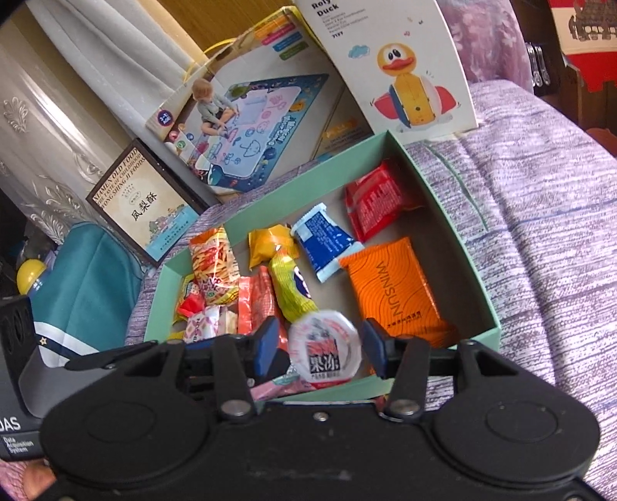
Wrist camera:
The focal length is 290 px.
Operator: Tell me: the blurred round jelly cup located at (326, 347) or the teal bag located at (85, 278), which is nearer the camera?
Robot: blurred round jelly cup
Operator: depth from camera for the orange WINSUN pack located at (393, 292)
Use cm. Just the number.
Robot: 21.5
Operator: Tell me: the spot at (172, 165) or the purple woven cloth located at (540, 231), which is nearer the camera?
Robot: purple woven cloth located at (540, 231)
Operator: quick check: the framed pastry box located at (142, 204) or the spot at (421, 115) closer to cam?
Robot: spot at (421, 115)
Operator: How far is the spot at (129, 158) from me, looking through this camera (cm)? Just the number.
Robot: 44.1
